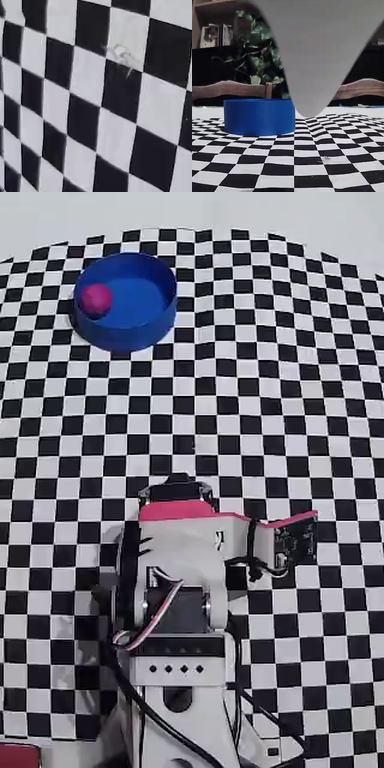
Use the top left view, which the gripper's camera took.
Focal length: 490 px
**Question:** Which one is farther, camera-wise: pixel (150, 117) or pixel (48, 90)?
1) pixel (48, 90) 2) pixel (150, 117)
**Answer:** 1)

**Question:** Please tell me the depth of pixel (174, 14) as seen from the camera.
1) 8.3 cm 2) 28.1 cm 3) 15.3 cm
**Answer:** 3)

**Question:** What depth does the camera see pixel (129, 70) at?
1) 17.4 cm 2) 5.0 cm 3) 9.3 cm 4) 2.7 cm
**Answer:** 1)

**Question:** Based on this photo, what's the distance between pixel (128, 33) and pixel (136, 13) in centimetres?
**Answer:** 0.9 cm

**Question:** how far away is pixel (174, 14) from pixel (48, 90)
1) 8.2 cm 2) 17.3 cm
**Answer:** 1)

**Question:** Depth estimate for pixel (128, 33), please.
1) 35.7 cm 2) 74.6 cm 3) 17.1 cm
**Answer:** 3)

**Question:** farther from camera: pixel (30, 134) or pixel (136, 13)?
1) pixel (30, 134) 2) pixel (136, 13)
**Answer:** 1)

